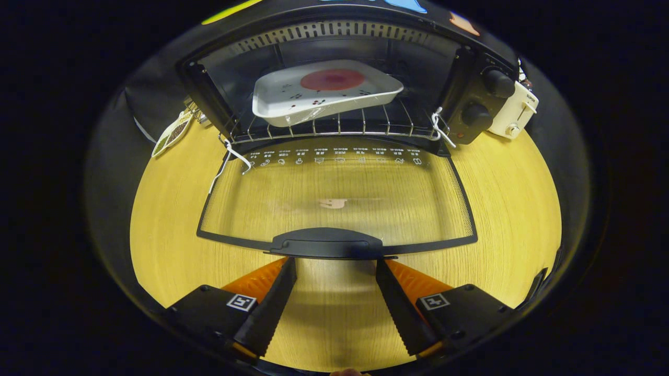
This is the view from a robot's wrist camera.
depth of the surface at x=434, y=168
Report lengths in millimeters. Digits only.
175
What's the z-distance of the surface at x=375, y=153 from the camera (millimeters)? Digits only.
192
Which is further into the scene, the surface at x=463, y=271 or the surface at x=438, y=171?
surface at x=438, y=171
